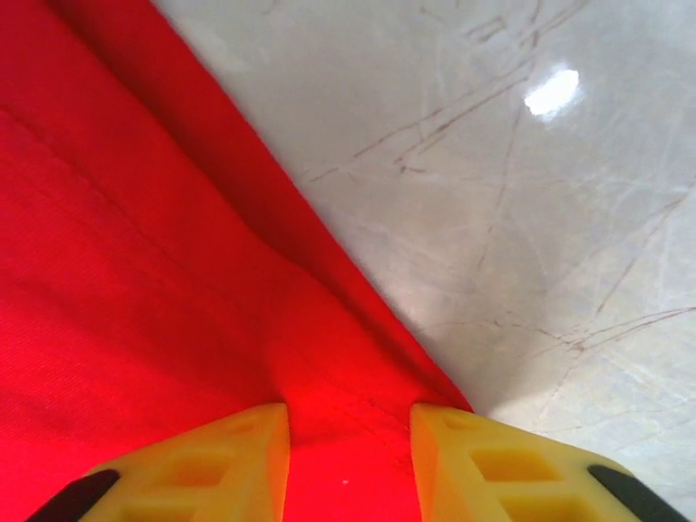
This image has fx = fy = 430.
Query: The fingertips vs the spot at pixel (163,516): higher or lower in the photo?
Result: higher
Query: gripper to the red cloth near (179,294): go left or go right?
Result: left
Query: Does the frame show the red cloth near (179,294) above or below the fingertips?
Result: above
